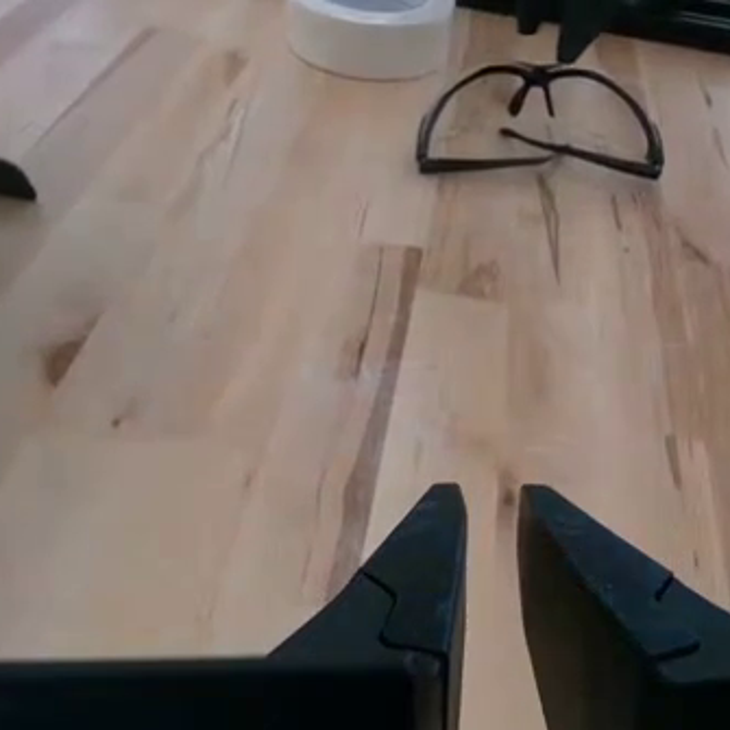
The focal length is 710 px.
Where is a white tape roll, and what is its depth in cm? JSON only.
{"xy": [367, 40], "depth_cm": 45.4}
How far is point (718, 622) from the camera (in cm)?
6.6
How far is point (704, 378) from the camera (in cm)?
32.7
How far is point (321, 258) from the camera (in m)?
0.348
